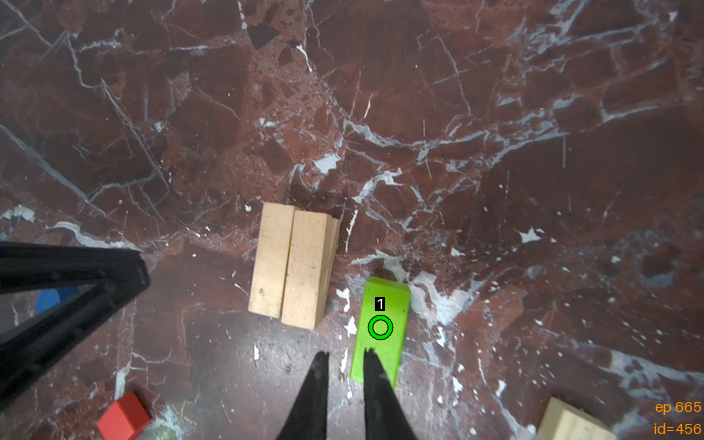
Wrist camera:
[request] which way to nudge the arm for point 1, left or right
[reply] right
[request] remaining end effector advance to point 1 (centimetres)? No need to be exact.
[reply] 5 cm
